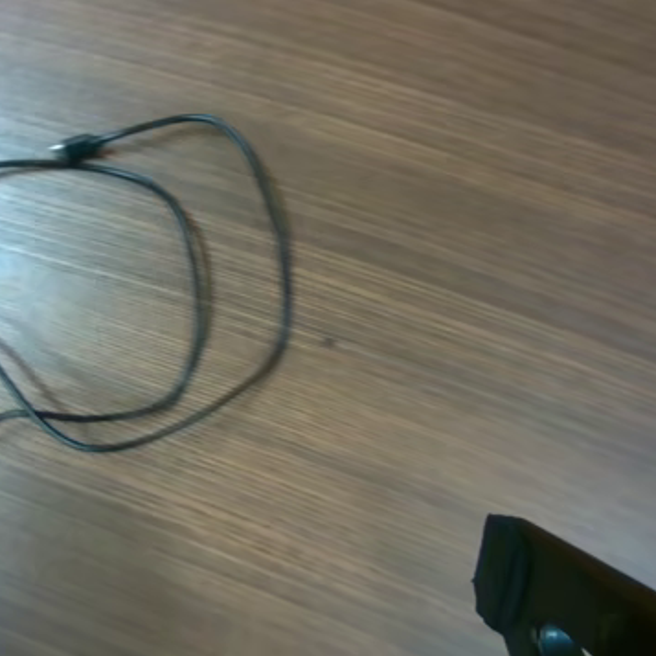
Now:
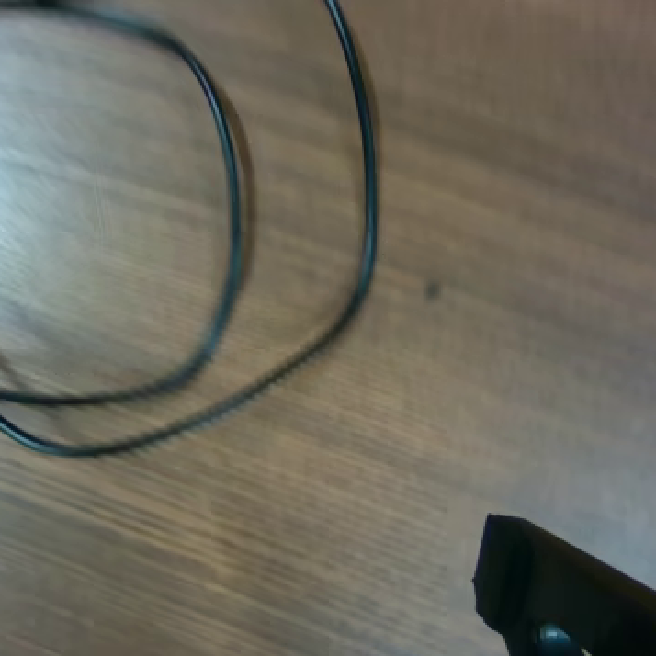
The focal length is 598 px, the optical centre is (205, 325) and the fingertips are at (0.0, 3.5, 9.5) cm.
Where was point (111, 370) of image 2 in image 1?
[120, 398]
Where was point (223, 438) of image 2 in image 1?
[193, 442]
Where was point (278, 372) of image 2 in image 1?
[227, 398]
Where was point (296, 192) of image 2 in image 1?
[238, 281]
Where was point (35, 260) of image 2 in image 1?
[71, 328]
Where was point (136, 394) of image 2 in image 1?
[137, 413]
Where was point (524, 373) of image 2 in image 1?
[392, 395]
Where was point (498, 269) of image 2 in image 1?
[371, 327]
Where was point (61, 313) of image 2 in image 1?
[88, 362]
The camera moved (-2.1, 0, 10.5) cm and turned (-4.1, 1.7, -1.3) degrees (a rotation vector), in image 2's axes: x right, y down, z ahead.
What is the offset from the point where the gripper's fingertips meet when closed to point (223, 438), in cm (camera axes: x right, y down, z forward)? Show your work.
Match in image 1: (193, 442)
Lens distortion: small
Corrected for the turn = (193, 442) rotated by (4.1, -1.7, 1.3) degrees = (173, 398)
Disparity in x = 173 - 223 = -50 px
Pixels from centre = 173 - 205 = -32 px
Depth = (focal length * move right - pixels from centre * move ahead) / disparity = (598 * (-2.1) - (-32) * 10.5) / (-50) = (-1255.8 - (-336)) / (-50) = -919.8 / (-50) = 18.4 cm
Right of the camera = (x - centre x) * depth / focal length = (223 - 205) * 18.4 / 598 = 0.6 cm
Down from the camera = (y - centre y) * depth / focal length = (438 - 325) * 18.4 / 598 = 3.5 cm
Offset = (right, down, depth) - fingertips = (0.6, 3.5, 18.4) - (0.0, 3.5, 9.5) = (0.6, 0.0, 8.9) cm
Between the fingers? no
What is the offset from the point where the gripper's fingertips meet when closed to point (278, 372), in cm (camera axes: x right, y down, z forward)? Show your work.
Match in image 1: (227, 398)
Lens distortion: small
Corrected for the turn = (227, 398) rotated by (4.1, -1.7, 1.3) degrees = (208, 355)
Disparity in x = 208 - 278 = -70 px
Pixels from centre = 208 - 205 = 3 px
Depth = (focal length * move right - pixels from centre * move ahead) / disparity = (598 * (-2.1) - 3 * 10.5) / (-70) = (-1255.8 - 31.5) / (-70) = -1287.3 / (-70) = 18.4 cm
Right of the camera = (x - centre x) * depth / focal length = (278 - 205) * 18.4 / 598 = 2.2 cm
Down from the camera = (y - centre y) * depth / focal length = (372 - 325) * 18.4 / 598 = 1.4 cm
Offset = (right, down, depth) - fingertips = (2.2, 1.4, 18.4) - (0.0, 3.5, 9.5) = (2.2, -2.1, 8.9) cm
Between the fingers? no
